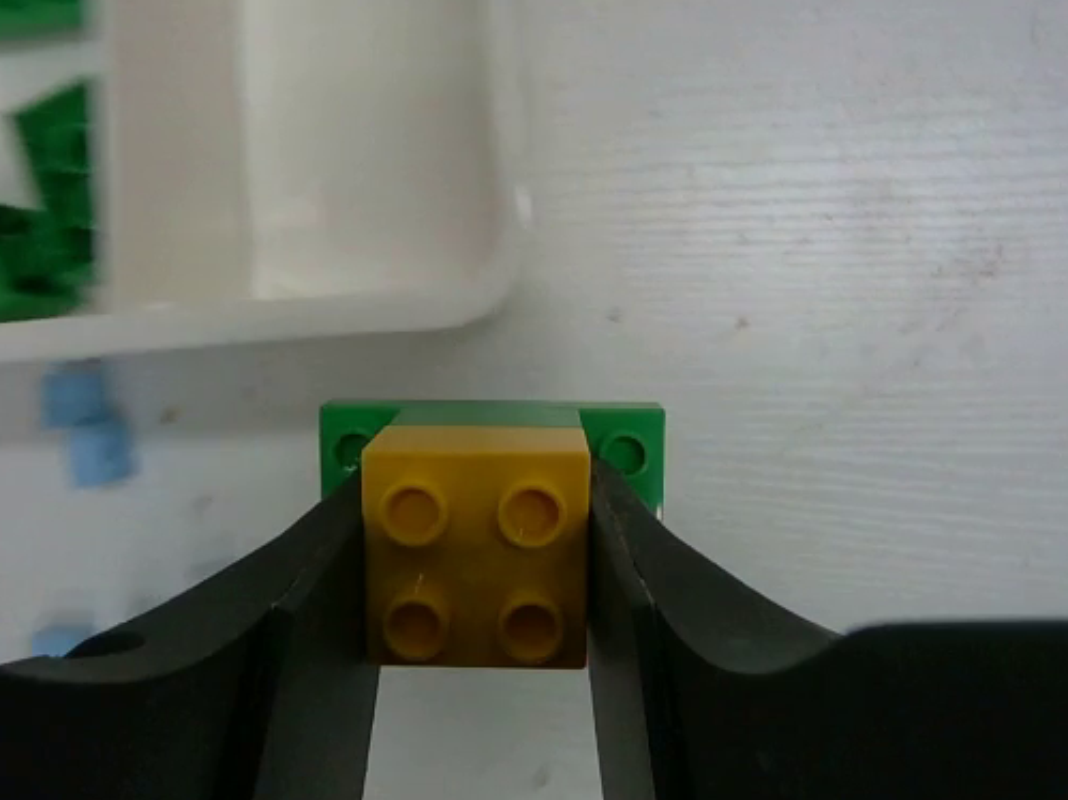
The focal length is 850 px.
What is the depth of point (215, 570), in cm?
23.9
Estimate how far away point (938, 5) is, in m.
0.211
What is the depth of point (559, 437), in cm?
12.7
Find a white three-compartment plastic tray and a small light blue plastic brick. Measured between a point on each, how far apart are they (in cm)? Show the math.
White three-compartment plastic tray: pixel (300, 54), depth ≈ 23.3 cm
Small light blue plastic brick: pixel (99, 445), depth ≈ 22.9 cm
Gap in the image plane ≈ 12.1 cm
Depth gap = 23.3 − 22.9 = 0.4 cm
Straight-line distance = √(gap in the image plane² + depth gap²) = √(12.1² + 0.4²) = 12.1 cm
